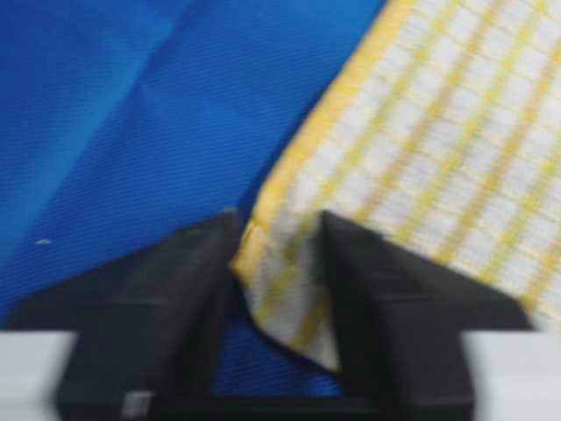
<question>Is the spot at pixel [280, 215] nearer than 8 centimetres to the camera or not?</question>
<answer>no</answer>
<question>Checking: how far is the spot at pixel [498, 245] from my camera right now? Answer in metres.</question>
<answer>0.15 metres</answer>
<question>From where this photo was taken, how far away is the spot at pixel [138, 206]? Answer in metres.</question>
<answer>0.15 metres</answer>
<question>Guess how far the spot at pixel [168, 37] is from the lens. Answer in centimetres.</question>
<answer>17 centimetres</answer>
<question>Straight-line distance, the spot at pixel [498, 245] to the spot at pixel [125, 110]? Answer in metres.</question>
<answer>0.11 metres</answer>
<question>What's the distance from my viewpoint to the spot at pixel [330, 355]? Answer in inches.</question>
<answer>6 inches</answer>
